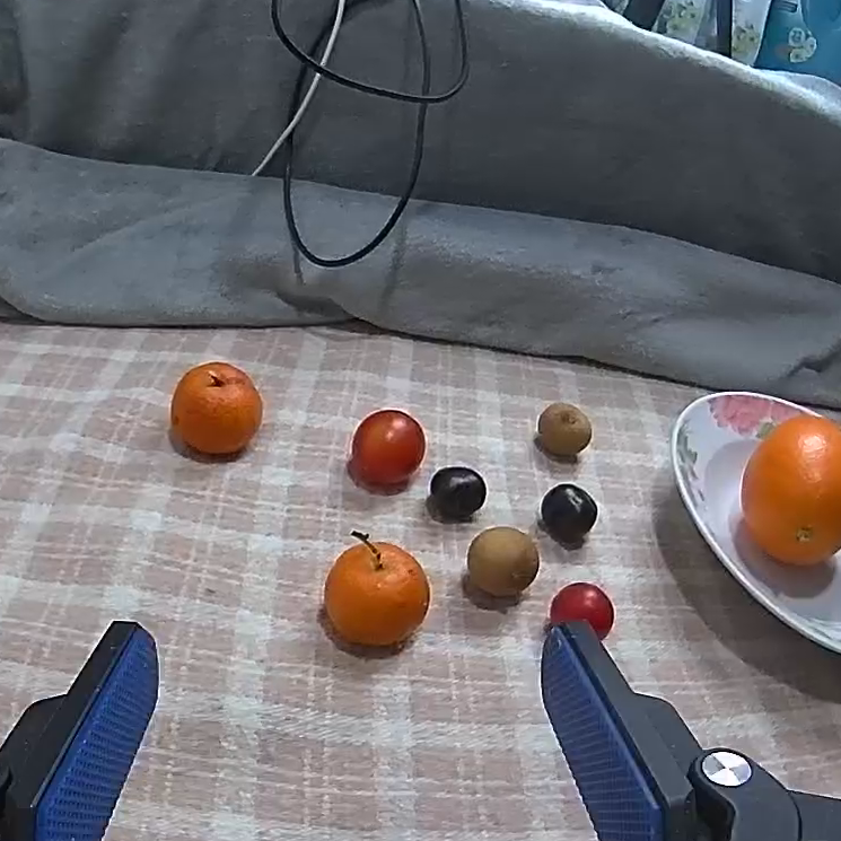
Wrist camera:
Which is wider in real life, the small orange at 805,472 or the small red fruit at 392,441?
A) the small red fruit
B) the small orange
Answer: B
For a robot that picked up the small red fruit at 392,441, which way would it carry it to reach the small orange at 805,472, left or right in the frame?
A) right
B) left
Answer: A
